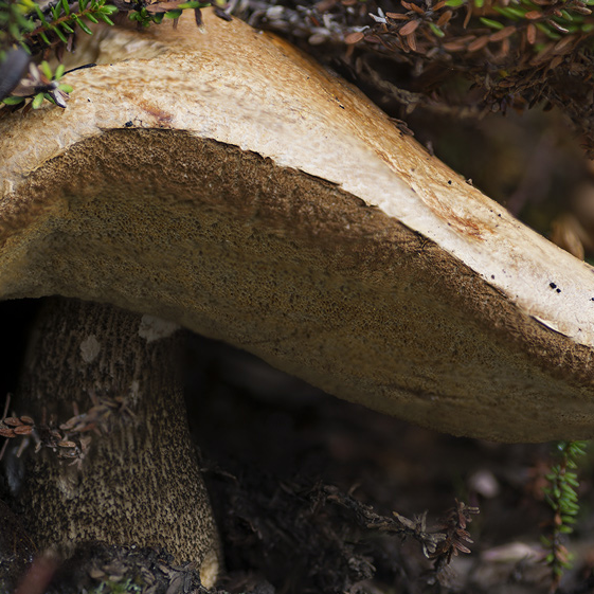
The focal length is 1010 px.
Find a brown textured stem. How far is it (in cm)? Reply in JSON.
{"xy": [124, 452], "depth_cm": 16.8}
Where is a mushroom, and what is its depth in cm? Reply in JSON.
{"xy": [250, 273], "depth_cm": 13.2}
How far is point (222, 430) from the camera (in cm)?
20.5
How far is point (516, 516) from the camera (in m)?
0.204
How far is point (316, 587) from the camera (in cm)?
17.0
